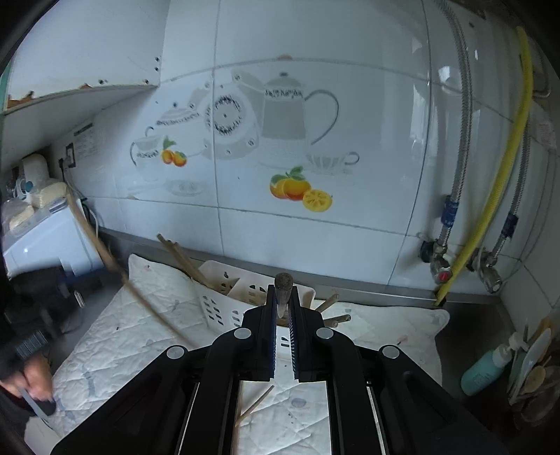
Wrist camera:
the white utensil caddy at pixel column 224, row 298 distance to camera: 30.4 centimetres.
direct distance the spot at column 134, row 298–the white quilted cloth at pixel column 133, row 336: 12.3 centimetres.
lens-to-spot at column 125, row 188 distance: 42.3 centimetres.
range to the white quilted cloth at pixel column 133, row 336: 34.7 centimetres.
the spot at column 298, row 175 range from camera: 31.4 centimetres.
the spot at column 388, row 274 depth (from camera): 35.4 centimetres.
